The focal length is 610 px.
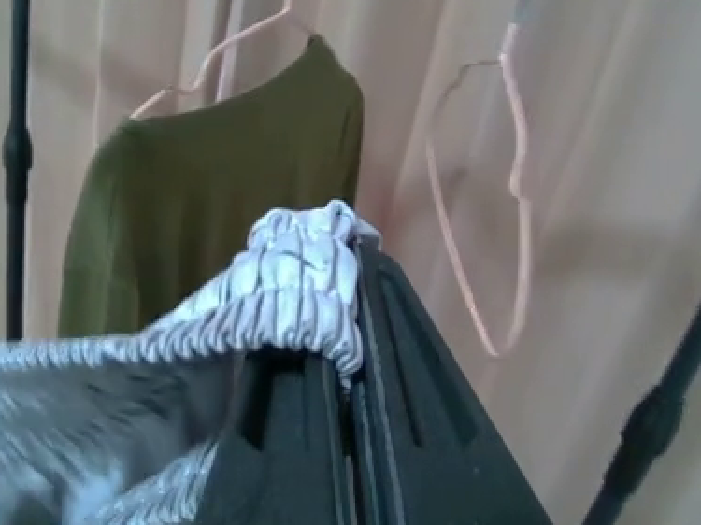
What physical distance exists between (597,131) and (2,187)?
35.78 inches

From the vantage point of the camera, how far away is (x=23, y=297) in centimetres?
107.7

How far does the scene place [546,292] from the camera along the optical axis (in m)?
0.800

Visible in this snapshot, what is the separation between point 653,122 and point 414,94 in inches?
10.24

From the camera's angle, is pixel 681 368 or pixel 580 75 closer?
pixel 681 368

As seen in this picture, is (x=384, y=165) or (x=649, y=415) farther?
(x=384, y=165)

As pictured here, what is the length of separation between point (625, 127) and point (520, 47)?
0.474 feet

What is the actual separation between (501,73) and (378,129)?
15.6 centimetres

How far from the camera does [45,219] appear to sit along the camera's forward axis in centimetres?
99.1

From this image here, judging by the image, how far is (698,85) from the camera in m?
0.664

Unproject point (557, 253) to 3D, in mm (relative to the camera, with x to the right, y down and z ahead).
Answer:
(254, -10, 776)

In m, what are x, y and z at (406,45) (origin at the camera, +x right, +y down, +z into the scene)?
(0.064, -0.251, 0.725)

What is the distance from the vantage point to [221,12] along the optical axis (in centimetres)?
76.8

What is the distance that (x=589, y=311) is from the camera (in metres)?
0.793

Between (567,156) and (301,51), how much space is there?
34.0cm

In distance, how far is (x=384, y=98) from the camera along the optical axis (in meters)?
0.758

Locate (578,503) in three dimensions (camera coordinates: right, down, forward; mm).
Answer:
(331, 352, 900)

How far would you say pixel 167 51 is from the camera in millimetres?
807

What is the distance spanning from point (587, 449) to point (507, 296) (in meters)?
0.253

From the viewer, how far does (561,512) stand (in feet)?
3.012

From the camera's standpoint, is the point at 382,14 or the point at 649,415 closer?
the point at 649,415
